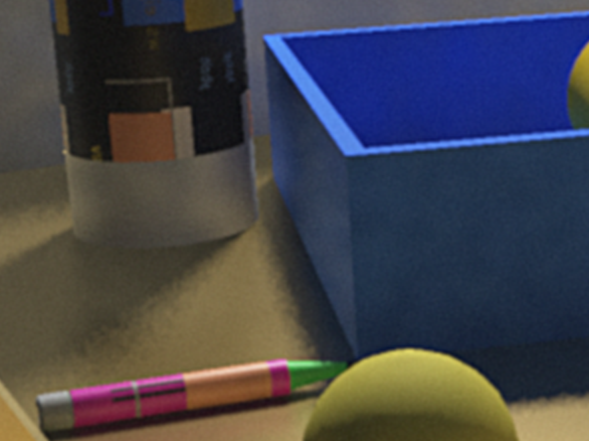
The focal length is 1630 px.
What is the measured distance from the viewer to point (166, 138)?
28.87 inches

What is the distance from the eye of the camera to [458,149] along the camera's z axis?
56.5 cm

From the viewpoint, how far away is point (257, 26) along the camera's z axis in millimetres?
989

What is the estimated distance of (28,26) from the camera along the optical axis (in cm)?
93.5

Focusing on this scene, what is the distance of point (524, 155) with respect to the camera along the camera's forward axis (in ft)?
1.863

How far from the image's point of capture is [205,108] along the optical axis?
29.03 inches

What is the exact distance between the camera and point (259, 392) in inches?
21.46

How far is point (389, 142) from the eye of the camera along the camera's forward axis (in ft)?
2.832

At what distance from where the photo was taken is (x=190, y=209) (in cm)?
74.4
